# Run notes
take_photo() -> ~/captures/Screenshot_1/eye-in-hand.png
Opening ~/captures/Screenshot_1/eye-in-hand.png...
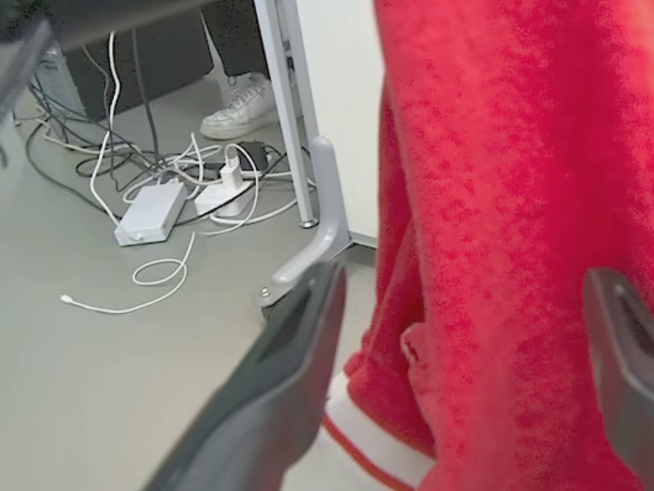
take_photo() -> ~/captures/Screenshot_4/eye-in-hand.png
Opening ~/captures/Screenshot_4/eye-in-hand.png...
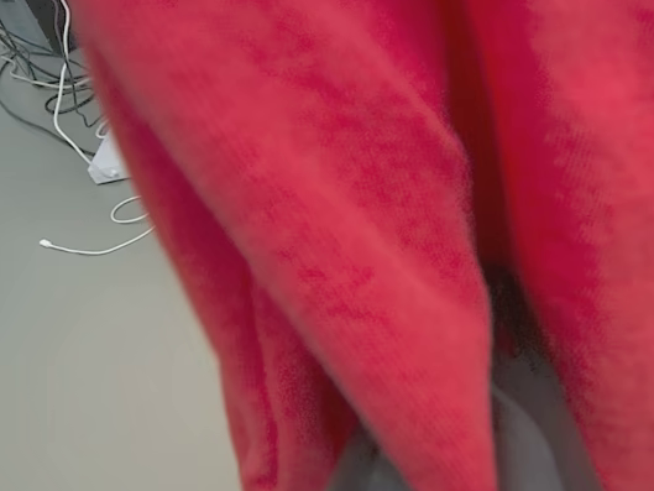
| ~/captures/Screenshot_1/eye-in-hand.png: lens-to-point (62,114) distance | 6.3 ft |
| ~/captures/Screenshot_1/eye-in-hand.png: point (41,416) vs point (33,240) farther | point (33,240) |
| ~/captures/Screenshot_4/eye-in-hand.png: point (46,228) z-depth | 3.8 ft |
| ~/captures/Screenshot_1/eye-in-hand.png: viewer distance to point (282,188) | 4.5 ft |
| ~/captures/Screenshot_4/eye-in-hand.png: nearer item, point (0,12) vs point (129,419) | point (129,419) |
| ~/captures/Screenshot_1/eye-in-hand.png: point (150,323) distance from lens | 3.4 ft |
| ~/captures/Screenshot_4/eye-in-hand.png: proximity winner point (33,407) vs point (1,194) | point (33,407) |
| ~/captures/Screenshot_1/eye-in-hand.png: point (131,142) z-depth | 5.6 ft |
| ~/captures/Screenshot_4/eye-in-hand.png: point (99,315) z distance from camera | 3.1 ft |
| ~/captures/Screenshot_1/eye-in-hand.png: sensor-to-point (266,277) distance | 3.6 ft |
